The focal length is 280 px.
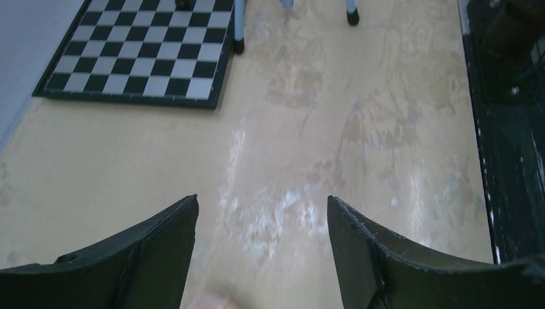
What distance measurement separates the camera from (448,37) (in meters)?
0.440

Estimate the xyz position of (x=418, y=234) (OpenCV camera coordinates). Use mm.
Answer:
(169, 93, 328)

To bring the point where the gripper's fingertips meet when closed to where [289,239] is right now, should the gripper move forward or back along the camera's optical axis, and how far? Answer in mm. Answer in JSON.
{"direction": "forward", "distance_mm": 192}

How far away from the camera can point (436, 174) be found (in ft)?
1.162

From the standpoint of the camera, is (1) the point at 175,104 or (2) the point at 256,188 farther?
(1) the point at 175,104

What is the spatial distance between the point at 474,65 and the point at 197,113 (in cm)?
42.5

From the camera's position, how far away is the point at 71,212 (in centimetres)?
38.2

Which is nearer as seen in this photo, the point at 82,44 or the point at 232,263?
the point at 232,263

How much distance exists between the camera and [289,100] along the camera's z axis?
1.378ft

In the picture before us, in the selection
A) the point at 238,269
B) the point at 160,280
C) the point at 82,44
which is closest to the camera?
the point at 160,280

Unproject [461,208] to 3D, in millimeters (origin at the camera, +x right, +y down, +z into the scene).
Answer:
(226, 63, 335)

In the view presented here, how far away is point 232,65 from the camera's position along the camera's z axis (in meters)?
0.457

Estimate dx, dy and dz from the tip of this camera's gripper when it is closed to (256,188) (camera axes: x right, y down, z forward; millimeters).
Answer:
(-20, 18, 222)

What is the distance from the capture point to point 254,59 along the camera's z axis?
458 millimetres

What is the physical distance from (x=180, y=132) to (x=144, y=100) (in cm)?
7.7

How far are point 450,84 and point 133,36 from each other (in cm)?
52.3

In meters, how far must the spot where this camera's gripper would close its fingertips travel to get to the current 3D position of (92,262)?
0.090

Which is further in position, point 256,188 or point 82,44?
point 82,44

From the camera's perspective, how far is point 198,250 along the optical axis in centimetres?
34.5

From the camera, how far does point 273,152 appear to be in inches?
15.29

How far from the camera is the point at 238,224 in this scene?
0.353 m

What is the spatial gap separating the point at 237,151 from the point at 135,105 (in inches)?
7.62

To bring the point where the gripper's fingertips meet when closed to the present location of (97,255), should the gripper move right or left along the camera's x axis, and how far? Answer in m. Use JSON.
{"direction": "left", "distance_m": 0.040}

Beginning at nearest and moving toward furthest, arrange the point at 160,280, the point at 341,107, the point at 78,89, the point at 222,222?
the point at 160,280, the point at 222,222, the point at 341,107, the point at 78,89

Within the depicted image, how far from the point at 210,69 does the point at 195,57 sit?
39 mm

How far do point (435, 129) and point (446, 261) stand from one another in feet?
1.203

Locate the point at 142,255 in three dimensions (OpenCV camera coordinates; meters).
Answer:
(-0.041, 0.030, 0.085)
